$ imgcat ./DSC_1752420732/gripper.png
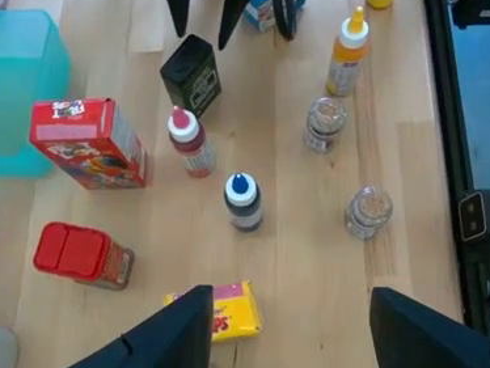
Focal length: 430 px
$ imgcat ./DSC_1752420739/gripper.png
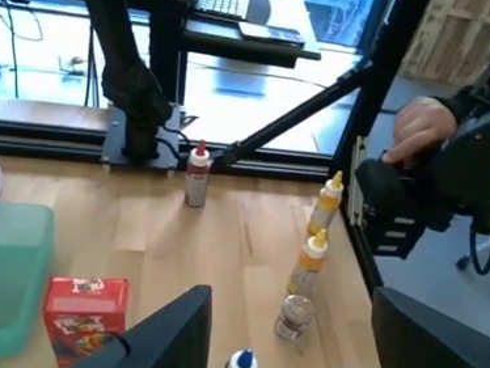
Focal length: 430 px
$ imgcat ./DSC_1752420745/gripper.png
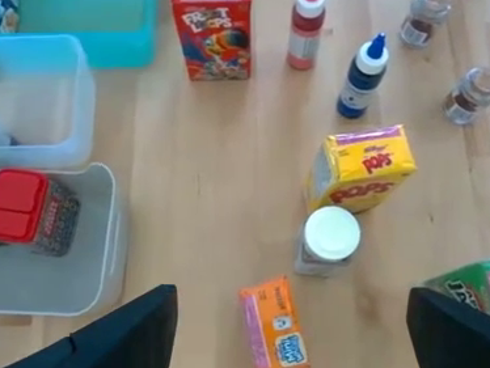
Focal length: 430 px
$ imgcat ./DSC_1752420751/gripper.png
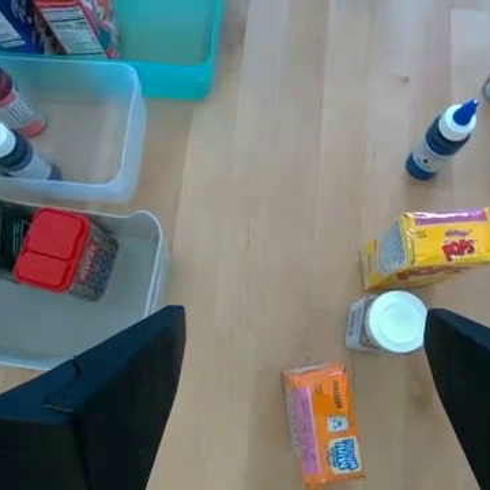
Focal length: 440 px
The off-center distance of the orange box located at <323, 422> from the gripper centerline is 3 centimeters to the right.
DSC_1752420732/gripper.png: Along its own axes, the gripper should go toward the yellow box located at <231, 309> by 3 centimeters to the left and 11 centimeters down.
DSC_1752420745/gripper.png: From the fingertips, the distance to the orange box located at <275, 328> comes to 20 centimeters.
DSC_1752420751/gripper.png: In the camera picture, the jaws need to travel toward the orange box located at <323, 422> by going down.
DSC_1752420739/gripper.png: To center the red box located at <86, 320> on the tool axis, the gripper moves 17 centimeters to the left and 16 centimeters down.
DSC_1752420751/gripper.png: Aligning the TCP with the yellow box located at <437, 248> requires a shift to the right.
